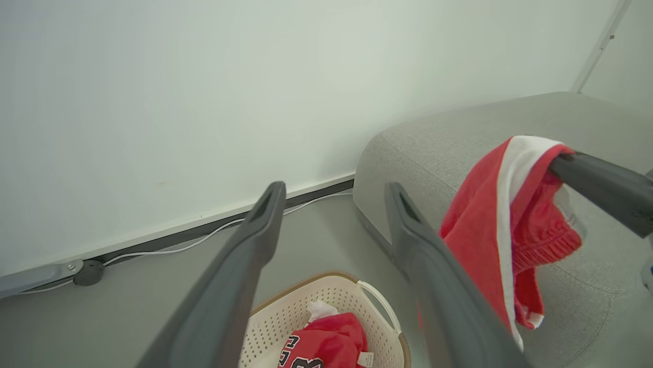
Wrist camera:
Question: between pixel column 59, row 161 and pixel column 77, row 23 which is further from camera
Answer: Pixel column 59, row 161

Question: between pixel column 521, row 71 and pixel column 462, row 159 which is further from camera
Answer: Pixel column 521, row 71

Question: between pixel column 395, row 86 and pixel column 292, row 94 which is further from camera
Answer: Pixel column 395, row 86

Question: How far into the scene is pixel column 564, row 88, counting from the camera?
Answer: 131.1 cm

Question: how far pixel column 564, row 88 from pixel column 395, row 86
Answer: 127.7 cm

